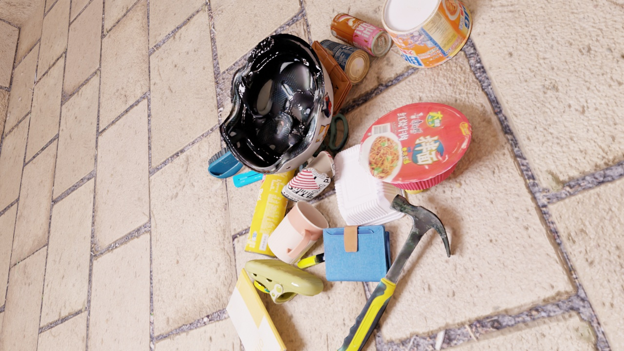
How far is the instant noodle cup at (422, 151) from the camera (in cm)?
78.4
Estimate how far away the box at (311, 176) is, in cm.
92.1
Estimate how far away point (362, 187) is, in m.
0.839
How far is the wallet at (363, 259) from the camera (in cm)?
84.1
